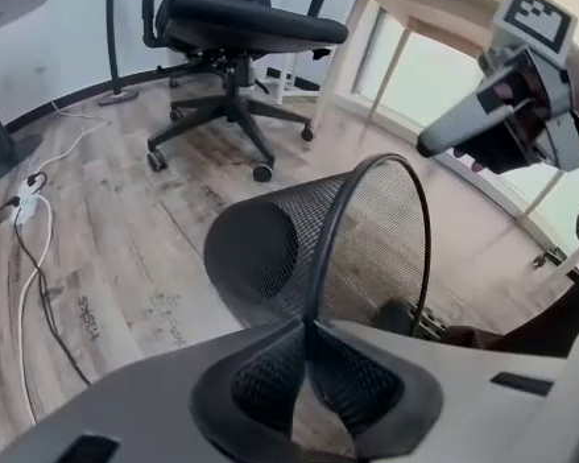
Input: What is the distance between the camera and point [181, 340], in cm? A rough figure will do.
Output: Around 31 centimeters.
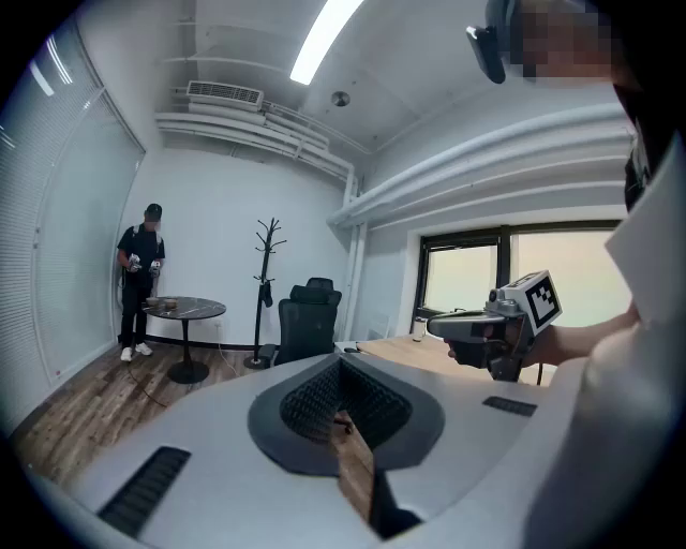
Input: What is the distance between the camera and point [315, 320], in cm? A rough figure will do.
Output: Around 135 centimeters.
